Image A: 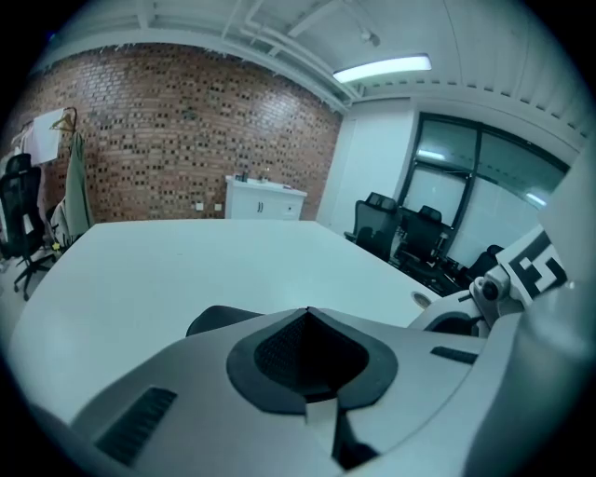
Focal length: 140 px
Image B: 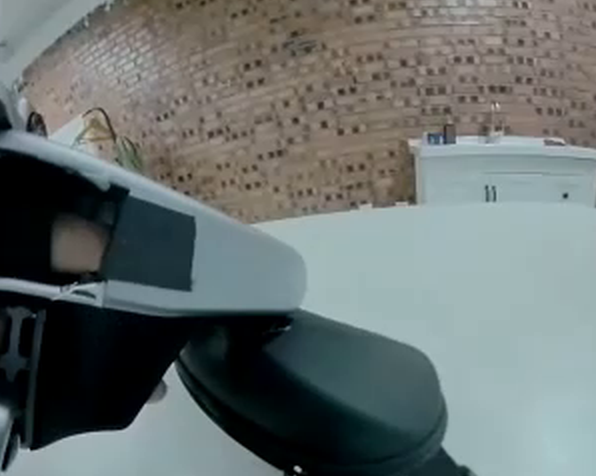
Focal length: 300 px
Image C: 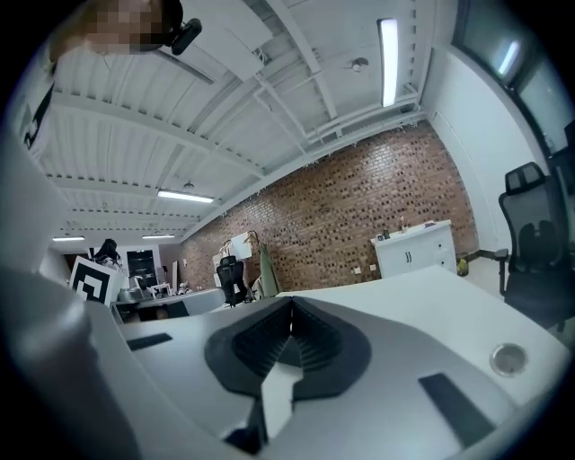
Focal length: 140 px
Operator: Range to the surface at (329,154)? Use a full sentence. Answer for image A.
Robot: The distance between the lens and the surface at (329,154) is 2.34 m.
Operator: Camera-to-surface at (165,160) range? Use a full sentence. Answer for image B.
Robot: The camera's distance to the surface at (165,160) comes out to 2.29 m.
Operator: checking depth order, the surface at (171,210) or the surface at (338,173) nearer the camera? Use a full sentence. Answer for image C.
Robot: Between the surface at (171,210) and the surface at (338,173), the one that comes first in depth is the surface at (338,173).
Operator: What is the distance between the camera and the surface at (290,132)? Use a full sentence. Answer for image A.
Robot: The camera's distance to the surface at (290,132) comes out to 1.78 m.
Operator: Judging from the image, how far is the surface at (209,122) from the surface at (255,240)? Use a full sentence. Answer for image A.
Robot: The Euclidean distance from the surface at (209,122) to the surface at (255,240) measures 1.83 m.
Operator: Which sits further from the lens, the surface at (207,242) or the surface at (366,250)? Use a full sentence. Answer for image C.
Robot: Between the surface at (366,250) and the surface at (207,242), the greater distance from the camera belongs to the surface at (207,242).
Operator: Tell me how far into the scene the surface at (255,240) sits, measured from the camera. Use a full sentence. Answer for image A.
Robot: The camera is separated from the surface at (255,240) by 0.35 m.
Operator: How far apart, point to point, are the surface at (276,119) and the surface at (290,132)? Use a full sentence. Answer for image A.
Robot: The surface at (290,132) lies at a distance from the surface at (276,119) of about 0.29 m.
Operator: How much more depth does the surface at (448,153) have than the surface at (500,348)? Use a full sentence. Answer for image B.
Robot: Relative to the camera, the surface at (448,153) is deeper than the surface at (500,348) by 1.23 m.
